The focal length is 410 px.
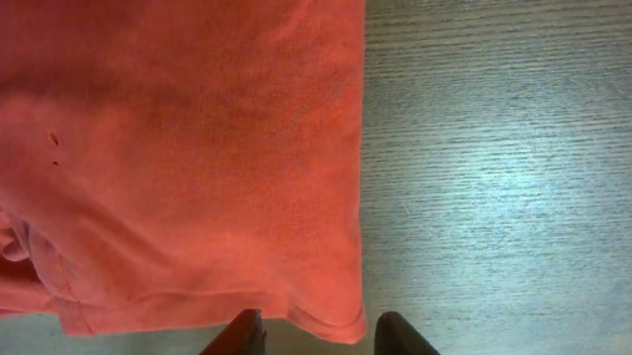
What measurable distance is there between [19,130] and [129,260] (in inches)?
2.86

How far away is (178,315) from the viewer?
0.726 feet

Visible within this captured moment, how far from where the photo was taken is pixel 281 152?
0.168 meters

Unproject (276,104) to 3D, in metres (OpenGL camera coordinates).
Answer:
(-0.016, 0.029, -0.161)

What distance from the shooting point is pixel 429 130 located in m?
0.183

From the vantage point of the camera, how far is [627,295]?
23.7cm

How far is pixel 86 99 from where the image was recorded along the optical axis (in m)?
0.157

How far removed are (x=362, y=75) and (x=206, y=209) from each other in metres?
0.086

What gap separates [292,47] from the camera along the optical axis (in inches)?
5.99

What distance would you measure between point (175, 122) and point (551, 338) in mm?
260

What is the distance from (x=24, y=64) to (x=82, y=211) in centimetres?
6.3

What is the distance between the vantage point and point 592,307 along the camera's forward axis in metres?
0.242

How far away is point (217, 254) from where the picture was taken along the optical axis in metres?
0.190

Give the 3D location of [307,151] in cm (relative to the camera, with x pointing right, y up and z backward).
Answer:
(-0.4, 1.1, -16.9)

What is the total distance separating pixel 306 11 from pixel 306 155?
55 millimetres

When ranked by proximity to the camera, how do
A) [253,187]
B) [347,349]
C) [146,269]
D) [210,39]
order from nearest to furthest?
1. [210,39]
2. [253,187]
3. [146,269]
4. [347,349]

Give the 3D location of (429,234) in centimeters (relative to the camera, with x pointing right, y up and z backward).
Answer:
(6.0, -3.0, -21.3)

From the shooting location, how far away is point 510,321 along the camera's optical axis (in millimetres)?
247

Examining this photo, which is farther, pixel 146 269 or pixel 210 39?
pixel 146 269

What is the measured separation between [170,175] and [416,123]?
10.9 cm

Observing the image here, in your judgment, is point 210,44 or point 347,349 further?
point 347,349

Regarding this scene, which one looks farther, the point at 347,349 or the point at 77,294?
the point at 347,349

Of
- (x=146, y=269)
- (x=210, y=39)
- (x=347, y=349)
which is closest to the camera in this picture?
(x=210, y=39)
